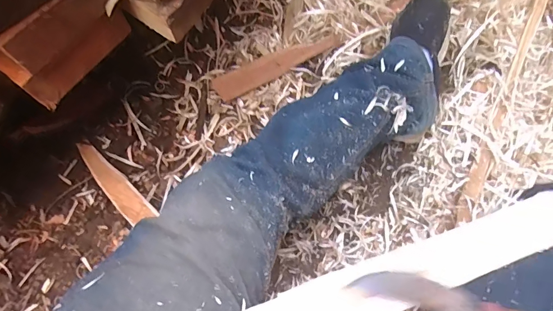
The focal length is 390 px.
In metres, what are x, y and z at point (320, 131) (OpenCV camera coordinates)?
(0.056, -0.031, 0.500)

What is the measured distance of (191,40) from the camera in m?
0.674

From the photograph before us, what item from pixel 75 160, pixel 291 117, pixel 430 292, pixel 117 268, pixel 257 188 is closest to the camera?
pixel 430 292

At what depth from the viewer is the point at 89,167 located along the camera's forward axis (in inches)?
23.40

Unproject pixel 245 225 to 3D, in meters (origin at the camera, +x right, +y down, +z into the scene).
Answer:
(-0.031, 0.070, 0.390)

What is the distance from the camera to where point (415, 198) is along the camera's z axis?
2.198ft

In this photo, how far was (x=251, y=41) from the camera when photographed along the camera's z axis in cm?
67.5

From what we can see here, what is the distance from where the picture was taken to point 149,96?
644 mm

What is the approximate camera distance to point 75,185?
0.585 m

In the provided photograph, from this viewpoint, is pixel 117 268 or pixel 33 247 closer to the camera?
pixel 117 268

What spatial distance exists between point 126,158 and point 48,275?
20.1 centimetres

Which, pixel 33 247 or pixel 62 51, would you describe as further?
pixel 33 247

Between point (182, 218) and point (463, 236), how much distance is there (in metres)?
0.252

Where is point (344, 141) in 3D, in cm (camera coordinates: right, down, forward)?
(8.9, -1.9, 51.0)

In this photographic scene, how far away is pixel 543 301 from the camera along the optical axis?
545mm

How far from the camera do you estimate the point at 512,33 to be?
746mm

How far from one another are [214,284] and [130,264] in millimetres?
80

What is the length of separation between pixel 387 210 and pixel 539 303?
0.785 feet

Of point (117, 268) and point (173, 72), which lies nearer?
point (117, 268)

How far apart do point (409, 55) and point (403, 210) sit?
0.847 ft

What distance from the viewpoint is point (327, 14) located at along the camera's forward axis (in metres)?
0.688

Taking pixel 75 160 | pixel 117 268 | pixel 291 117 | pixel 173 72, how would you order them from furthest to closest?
pixel 173 72 > pixel 75 160 > pixel 291 117 > pixel 117 268

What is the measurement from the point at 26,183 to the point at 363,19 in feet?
1.994
